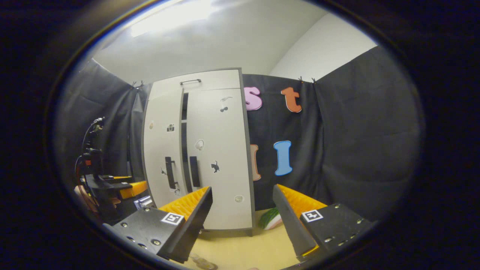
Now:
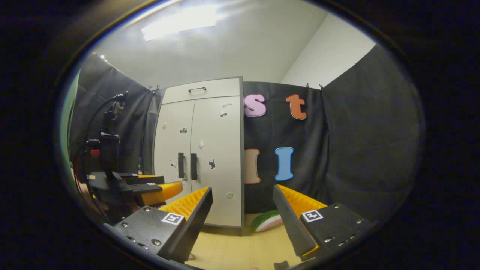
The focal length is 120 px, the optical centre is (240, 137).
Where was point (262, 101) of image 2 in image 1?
[257, 94]
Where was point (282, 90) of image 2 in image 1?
[277, 83]
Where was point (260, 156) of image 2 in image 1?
[258, 151]
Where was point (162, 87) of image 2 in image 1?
[147, 82]
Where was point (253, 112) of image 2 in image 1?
[248, 105]
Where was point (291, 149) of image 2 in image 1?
[288, 142]
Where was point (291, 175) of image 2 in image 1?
[290, 169]
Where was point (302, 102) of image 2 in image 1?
[296, 95]
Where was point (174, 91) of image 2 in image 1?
[163, 85]
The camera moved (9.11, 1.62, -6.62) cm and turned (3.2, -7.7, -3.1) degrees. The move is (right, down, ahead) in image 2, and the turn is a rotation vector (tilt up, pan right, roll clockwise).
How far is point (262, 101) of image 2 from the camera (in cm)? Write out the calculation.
Match in image 1: (257, 94)
Lens distortion: too large to triangulate
Depth by eye ~ 97.9 cm
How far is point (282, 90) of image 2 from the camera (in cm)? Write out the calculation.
Match in image 1: (277, 83)
Lens distortion: too large to triangulate
Depth by eye ~ 101.6 cm
